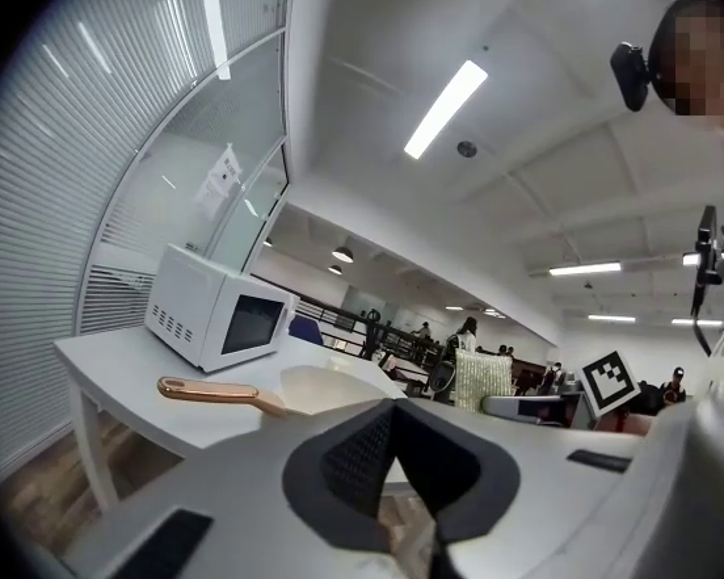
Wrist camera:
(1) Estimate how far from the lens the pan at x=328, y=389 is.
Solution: Depth: 54.3 cm.
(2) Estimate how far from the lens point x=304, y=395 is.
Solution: Depth: 48.9 cm.
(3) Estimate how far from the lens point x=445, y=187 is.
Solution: Depth: 296.9 cm.
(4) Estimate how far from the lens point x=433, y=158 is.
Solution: Depth: 249.5 cm.
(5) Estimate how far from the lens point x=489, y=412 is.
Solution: Depth: 19.4 cm.
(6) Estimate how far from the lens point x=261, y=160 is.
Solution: Depth: 160.5 cm.
